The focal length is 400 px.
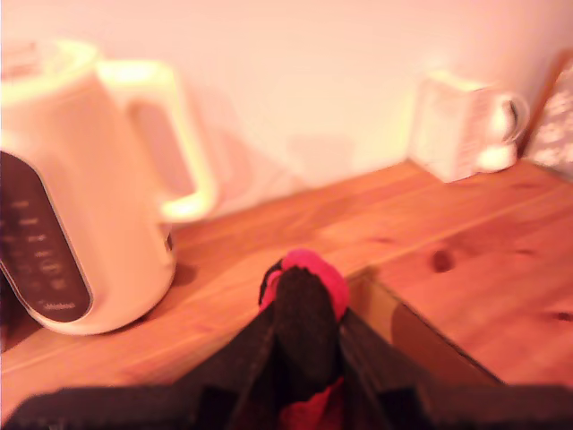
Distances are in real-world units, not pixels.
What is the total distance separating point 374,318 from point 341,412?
0.166 metres

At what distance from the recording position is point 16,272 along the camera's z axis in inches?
13.28

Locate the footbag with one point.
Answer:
(314, 268)

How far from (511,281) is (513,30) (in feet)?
1.350

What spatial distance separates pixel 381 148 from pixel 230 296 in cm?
35.4

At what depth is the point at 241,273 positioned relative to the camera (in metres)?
0.490

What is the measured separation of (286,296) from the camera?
10.5 cm

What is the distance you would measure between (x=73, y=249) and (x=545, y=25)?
2.494ft

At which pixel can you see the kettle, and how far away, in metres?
[81, 188], 0.319 metres

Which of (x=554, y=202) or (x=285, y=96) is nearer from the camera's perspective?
(x=285, y=96)

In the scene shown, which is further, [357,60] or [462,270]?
[357,60]

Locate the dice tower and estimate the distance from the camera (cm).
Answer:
(403, 326), 24.0 cm

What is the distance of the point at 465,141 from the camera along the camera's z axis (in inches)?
23.57

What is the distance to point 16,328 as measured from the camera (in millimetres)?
428

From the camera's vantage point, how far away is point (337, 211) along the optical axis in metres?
0.587

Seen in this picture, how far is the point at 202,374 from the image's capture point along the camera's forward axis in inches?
3.20

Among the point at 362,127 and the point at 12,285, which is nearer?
the point at 12,285

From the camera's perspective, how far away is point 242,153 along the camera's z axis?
0.541m

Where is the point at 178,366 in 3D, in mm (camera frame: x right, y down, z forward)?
(-107, 143, 392)

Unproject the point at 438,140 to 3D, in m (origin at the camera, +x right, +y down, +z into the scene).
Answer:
(0.230, -0.121, 0.625)
